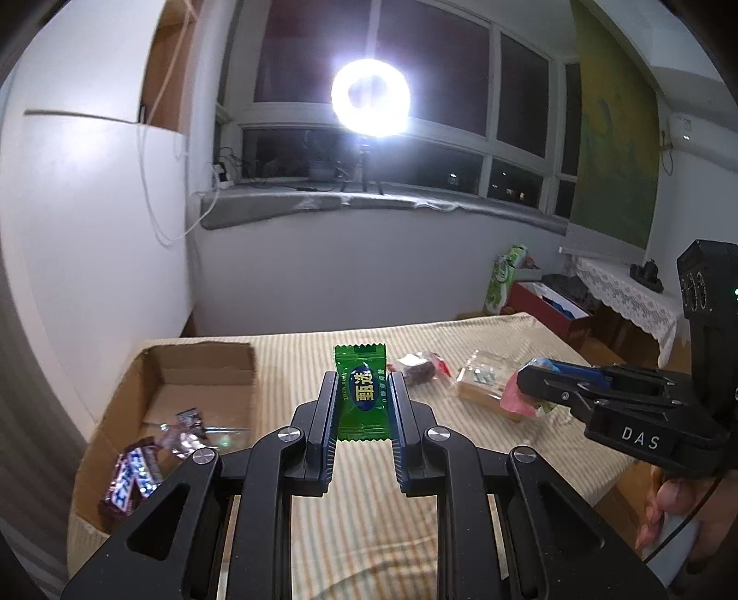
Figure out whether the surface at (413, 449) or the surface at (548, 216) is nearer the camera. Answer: The surface at (413, 449)
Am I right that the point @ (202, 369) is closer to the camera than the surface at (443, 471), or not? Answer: No
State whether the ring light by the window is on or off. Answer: on
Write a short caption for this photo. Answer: Gripper holding a green packet
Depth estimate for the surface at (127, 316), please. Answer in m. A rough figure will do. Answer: 0.36 meters
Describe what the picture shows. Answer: A black gripper holds a small green packet above a table with a striped cloth, with a cardboard box on the left, another gripper on the right, and a bright ring light by a window behind.
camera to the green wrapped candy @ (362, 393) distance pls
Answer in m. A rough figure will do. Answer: 0.11 meters
